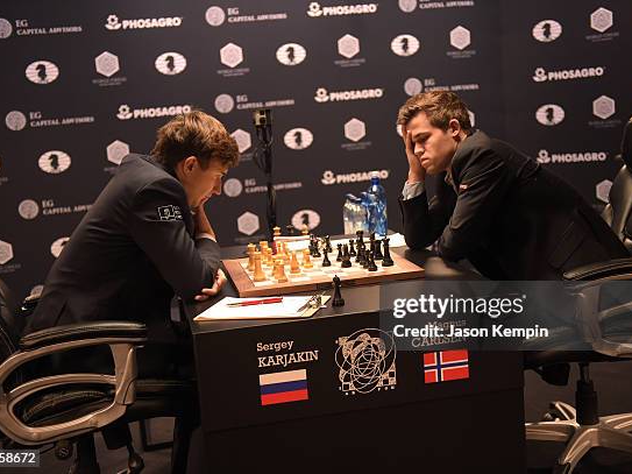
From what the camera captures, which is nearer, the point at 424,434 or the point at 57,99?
the point at 424,434

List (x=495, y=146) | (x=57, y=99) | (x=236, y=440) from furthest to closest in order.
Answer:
1. (x=57, y=99)
2. (x=495, y=146)
3. (x=236, y=440)

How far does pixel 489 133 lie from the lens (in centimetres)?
540

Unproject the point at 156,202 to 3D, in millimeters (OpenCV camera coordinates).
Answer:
(-464, -102, 2224)

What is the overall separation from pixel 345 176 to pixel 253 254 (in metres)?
2.83

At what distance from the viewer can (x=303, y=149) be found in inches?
207

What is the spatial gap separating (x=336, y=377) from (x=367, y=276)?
1.28 ft

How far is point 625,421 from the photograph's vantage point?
266cm

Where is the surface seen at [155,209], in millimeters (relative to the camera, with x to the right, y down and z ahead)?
(-467, -81, 2218)

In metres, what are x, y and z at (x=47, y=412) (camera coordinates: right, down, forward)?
(-0.73, 0.48, 2.08)

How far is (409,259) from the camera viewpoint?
2.72 metres

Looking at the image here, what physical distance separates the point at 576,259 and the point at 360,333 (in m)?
0.83

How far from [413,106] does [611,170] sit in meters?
3.06

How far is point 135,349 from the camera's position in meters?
2.09

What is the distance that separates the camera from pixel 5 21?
485 cm

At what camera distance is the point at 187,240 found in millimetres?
2258

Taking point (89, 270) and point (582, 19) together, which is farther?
point (582, 19)

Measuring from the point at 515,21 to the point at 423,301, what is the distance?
368 centimetres

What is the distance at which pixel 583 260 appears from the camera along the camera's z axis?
2.44 m

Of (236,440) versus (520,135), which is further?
(520,135)

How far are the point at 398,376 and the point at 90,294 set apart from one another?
0.93 metres

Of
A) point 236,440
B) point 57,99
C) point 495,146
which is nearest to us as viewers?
point 236,440

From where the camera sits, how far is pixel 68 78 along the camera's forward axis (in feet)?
16.3
